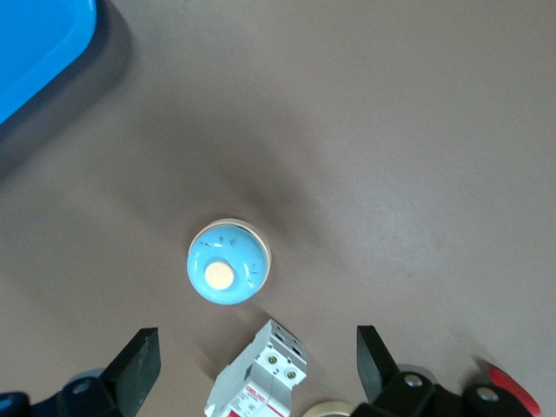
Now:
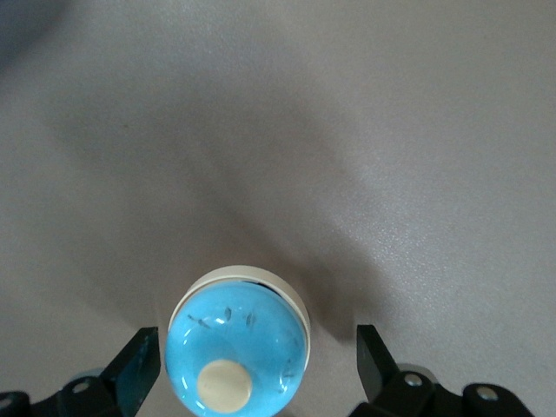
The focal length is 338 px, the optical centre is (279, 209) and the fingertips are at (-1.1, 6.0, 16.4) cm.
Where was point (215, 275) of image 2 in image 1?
[214, 223]
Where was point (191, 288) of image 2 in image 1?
[201, 230]
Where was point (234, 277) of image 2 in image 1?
[225, 223]
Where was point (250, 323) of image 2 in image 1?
[233, 244]
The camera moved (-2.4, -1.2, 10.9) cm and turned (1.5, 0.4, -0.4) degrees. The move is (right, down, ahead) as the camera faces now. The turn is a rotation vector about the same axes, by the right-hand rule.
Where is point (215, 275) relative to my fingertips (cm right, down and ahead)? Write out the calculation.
Same point in image 1: (214, 223)
Lens distortion: small
Without the rotation = (214, 223) rotated by (-1.5, -0.4, 0.4) degrees = (211, 231)
Parallax in y = 231 - 275 = -44 px
Pixels from centre = 231 - 209 = 22 px
Depth = (focal length * move down - pixels from centre * move ahead) / parallax = (338 * (-1.2) - 22 * 10.9) / (-44) = (-405.6 - 239.8) / (-44) = -645.4 / (-44) = 14.7 cm
Right of the camera = (x - centre x) * depth / focal length = (215 - 279) * 14.7 / 338 = -2.8 cm
Down from the camera = (y - centre y) * depth / focal length = (275 - 209) * 14.7 / 338 = 2.9 cm
Offset = (right, down, depth) - fingertips = (-2.8, 2.9, 14.7) - (-1.1, 6.0, 16.4) = (-1.7, -3.1, -1.7) cm
Would the fingertips close on that exact spot? no
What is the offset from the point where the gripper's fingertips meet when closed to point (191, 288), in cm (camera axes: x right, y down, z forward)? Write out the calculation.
Same point in image 1: (201, 230)
Lens distortion: small
Without the rotation = (201, 230) rotated by (-1.5, -0.4, 0.4) degrees = (198, 238)
Parallax in y = 238 - 288 = -50 px
Pixels from centre = 238 - 209 = 29 px
Depth = (focal length * move down - pixels from centre * move ahead) / parallax = (338 * (-1.2) - 29 * 10.9) / (-50) = (-405.6 - 316.1) / (-50) = -721.7 / (-50) = 14.4 cm
Right of the camera = (x - centre x) * depth / focal length = (191 - 279) * 14.4 / 338 = -3.7 cm
Down from the camera = (y - centre y) * depth / focal length = (288 - 209) * 14.4 / 338 = 3.4 cm
Offset = (right, down, depth) - fingertips = (-3.7, 3.4, 14.4) - (-1.1, 6.0, 16.4) = (-2.6, -2.6, -2.0) cm
Would the fingertips close on that exact spot? no
